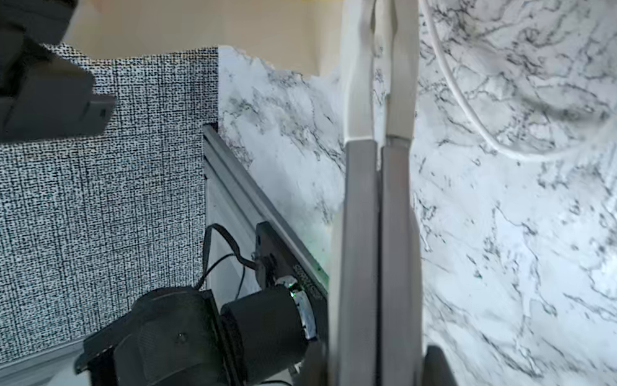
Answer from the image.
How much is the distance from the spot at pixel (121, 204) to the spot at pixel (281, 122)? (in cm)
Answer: approx. 33 cm
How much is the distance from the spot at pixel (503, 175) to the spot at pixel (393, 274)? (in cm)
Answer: approx. 12 cm
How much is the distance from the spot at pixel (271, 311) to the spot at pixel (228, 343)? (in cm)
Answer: approx. 4 cm
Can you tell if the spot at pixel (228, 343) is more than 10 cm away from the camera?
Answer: yes
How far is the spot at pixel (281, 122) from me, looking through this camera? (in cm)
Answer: approx. 38 cm
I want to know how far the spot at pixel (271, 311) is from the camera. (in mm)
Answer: approx. 355 mm
